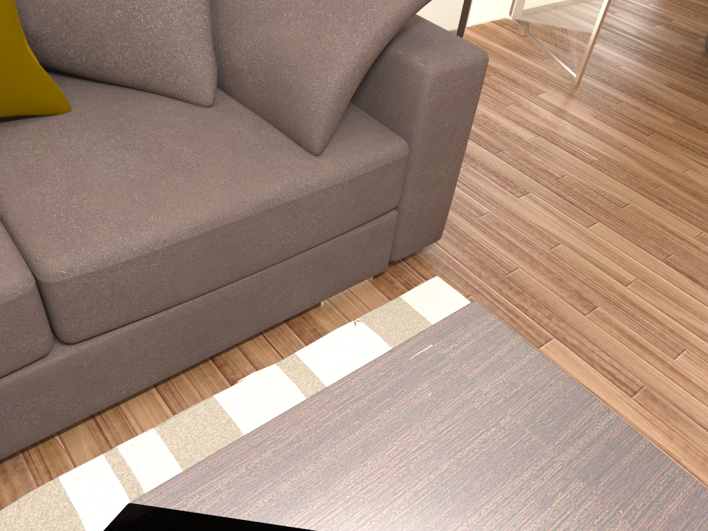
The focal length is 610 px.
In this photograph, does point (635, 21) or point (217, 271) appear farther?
point (635, 21)

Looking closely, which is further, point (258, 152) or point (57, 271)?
point (258, 152)

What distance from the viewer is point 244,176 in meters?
1.49

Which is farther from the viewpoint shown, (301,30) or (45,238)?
(301,30)

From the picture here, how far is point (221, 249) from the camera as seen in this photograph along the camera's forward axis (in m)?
1.46

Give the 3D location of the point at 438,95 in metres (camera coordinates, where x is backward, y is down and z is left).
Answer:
(-1.68, -0.46, -0.23)

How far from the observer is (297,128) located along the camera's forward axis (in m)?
1.58

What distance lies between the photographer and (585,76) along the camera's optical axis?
141 inches

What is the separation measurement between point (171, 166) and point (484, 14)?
11.0 feet

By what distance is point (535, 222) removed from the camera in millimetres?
2439

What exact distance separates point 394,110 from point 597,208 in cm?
123

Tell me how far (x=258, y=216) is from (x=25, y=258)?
0.51m

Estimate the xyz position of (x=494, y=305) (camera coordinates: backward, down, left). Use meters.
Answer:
(-2.06, 0.13, -0.47)

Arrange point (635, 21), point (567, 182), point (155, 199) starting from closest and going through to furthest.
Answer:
point (155, 199), point (567, 182), point (635, 21)

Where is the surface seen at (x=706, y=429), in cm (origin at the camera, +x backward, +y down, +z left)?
(-178, 48, -102)

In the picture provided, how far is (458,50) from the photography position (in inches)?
67.1

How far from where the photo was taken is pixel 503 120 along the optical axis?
306cm

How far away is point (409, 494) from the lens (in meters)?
0.92

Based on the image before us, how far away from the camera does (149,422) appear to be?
159 centimetres

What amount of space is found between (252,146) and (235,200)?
0.69ft

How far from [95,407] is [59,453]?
14 centimetres

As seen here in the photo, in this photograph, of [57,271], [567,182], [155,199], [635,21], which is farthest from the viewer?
[635,21]

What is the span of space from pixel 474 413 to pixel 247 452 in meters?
0.39
